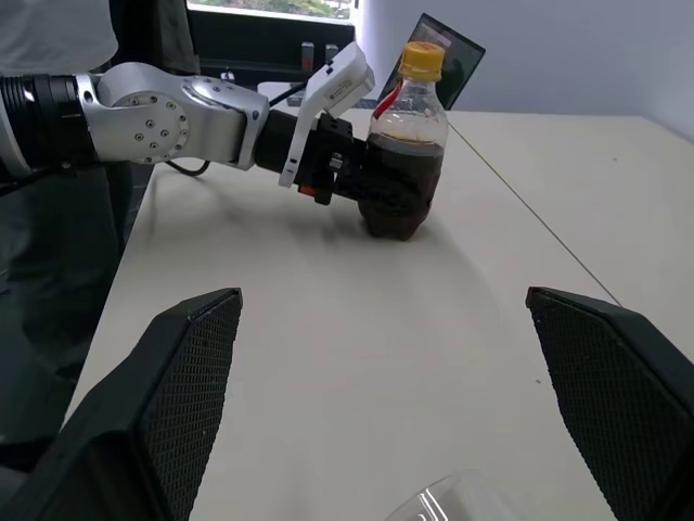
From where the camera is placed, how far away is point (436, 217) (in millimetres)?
411

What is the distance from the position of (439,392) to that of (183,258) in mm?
211

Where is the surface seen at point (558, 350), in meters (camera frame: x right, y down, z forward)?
(0.046, 0.018, 0.090)

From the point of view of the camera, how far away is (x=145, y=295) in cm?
29.7

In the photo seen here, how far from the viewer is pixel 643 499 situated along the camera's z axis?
2.56 inches

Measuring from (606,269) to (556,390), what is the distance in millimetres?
337

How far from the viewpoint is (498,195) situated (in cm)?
46.0

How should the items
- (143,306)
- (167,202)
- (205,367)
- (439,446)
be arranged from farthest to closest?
(167,202) → (143,306) → (439,446) → (205,367)

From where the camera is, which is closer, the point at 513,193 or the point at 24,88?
the point at 24,88

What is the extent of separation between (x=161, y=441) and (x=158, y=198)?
0.369 metres

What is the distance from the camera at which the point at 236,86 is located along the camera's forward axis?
0.330 meters

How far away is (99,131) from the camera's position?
287 millimetres

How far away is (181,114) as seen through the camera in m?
0.299

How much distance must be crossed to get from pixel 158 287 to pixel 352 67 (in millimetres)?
210

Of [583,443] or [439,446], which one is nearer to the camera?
[583,443]

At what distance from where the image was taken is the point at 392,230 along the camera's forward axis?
1.214ft

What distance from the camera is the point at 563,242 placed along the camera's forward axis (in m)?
0.398

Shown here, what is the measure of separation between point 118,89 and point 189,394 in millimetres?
281

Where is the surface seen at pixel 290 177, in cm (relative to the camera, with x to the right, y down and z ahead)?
(-4.1, -6.7, 33.9)

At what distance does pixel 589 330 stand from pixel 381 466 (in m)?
0.169

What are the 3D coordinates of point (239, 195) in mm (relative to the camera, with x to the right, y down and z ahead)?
(-98, -63, 406)

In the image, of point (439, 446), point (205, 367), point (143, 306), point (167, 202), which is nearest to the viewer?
point (205, 367)

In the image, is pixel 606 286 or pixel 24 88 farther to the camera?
pixel 606 286
